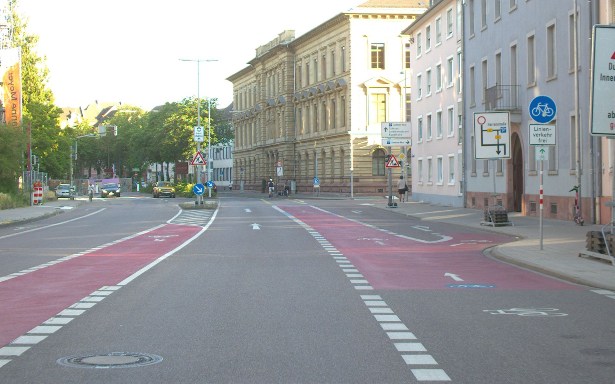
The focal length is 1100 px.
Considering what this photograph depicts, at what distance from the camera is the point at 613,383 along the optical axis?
8.19m

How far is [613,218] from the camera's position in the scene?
3399 cm

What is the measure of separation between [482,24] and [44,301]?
4363 cm

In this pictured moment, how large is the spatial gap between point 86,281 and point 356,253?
7.72m

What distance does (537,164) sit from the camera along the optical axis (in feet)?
142

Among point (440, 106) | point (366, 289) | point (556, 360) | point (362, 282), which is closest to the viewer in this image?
point (556, 360)

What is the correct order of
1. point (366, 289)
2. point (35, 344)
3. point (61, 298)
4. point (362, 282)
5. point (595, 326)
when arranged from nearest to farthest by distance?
point (35, 344) < point (595, 326) < point (61, 298) < point (366, 289) < point (362, 282)

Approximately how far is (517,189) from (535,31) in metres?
7.07

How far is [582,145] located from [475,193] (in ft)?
62.1

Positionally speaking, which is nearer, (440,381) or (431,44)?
(440,381)

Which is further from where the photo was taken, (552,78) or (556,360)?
(552,78)

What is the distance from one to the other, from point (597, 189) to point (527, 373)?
28.1 m

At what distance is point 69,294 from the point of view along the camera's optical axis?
1461 centimetres

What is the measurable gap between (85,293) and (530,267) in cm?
858

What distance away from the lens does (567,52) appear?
3885 centimetres

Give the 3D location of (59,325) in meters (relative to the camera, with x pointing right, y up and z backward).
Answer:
(-2.52, -1.40, -11.25)

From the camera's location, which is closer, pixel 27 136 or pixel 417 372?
pixel 417 372

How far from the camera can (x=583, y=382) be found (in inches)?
328

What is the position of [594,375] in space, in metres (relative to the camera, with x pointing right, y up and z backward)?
(2.25, -1.45, -8.53)

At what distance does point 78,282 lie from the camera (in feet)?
53.6

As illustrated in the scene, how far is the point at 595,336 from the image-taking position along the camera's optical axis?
35.0 ft

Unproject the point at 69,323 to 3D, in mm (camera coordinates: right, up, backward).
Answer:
(-2465, -1410, -11494)

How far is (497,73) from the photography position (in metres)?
51.7
